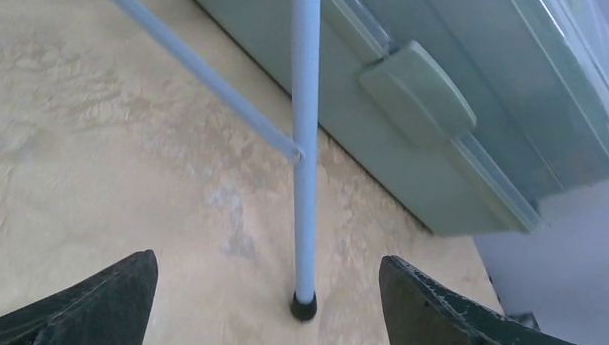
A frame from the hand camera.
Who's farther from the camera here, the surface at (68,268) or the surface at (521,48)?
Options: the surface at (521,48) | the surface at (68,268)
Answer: the surface at (521,48)
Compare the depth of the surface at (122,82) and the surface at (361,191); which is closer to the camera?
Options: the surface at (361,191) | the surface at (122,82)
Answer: the surface at (122,82)
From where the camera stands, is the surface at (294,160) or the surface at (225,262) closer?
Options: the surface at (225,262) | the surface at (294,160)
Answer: the surface at (294,160)
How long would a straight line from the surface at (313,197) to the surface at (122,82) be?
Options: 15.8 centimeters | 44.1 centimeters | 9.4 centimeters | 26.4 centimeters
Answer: 15.8 centimeters
